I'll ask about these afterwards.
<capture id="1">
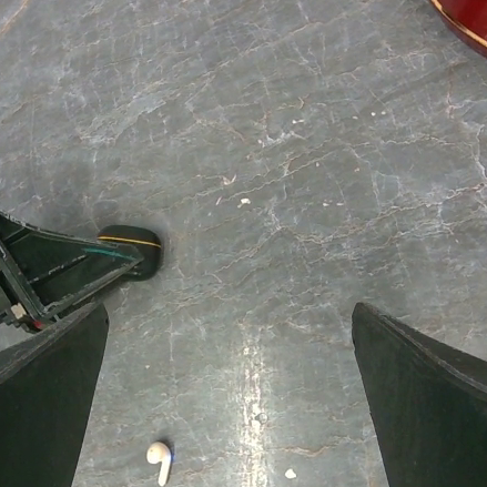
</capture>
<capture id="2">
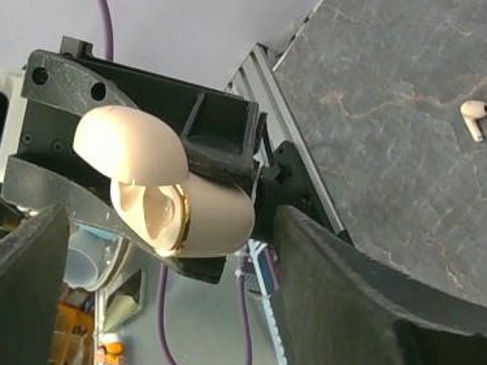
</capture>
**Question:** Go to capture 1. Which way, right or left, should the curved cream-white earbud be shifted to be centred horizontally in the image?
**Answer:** right

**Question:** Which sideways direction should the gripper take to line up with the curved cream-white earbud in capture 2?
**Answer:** right

